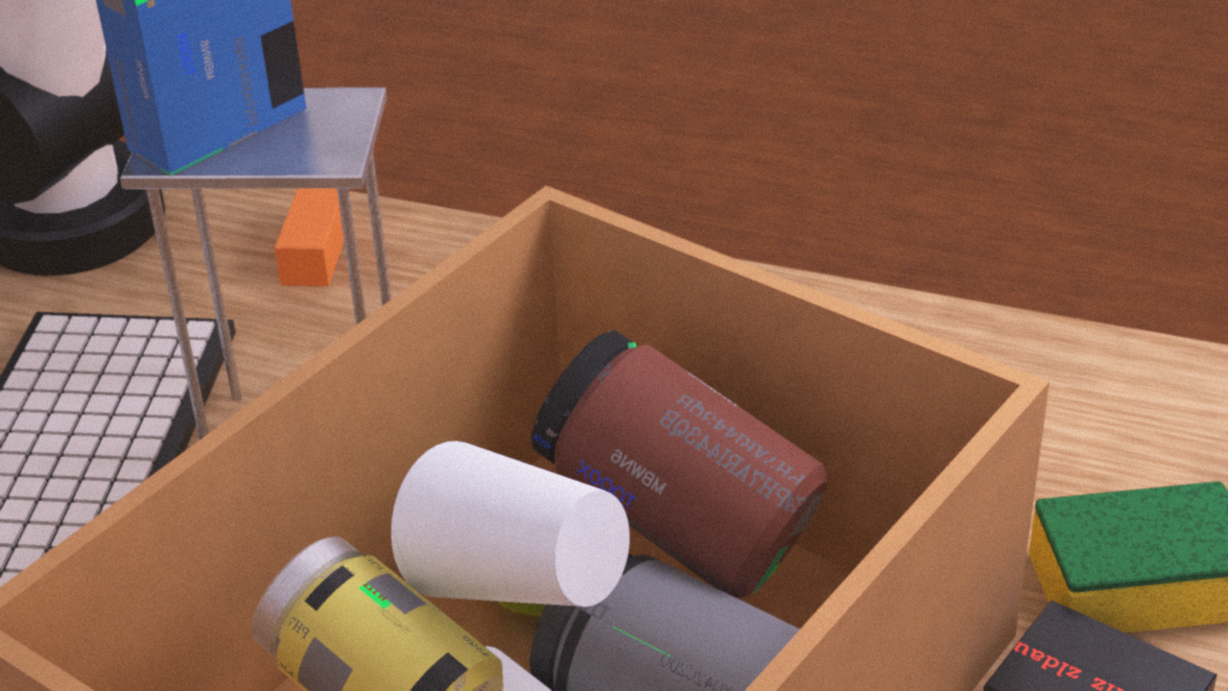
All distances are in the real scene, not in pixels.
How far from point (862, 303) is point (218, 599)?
0.49m

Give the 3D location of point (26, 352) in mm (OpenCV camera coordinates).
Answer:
(-364, 4, 1209)

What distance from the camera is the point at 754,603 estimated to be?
103.8cm

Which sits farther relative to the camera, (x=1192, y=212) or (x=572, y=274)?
(x=1192, y=212)

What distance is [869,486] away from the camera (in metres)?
1.01

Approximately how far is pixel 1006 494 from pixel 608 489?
0.19m

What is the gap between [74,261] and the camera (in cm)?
129.4

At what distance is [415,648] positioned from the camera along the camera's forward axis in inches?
32.80

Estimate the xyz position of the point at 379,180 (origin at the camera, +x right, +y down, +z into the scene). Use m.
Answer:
(-0.323, -0.227, 2.690)

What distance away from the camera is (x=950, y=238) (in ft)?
8.32

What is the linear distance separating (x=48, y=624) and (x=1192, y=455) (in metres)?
0.65

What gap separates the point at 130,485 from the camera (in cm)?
110.8

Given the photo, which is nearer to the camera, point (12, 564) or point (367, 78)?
point (12, 564)

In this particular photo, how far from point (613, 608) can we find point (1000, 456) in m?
0.19

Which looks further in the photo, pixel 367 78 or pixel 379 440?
pixel 367 78

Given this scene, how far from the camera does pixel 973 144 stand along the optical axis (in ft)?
8.91

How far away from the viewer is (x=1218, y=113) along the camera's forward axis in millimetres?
2759
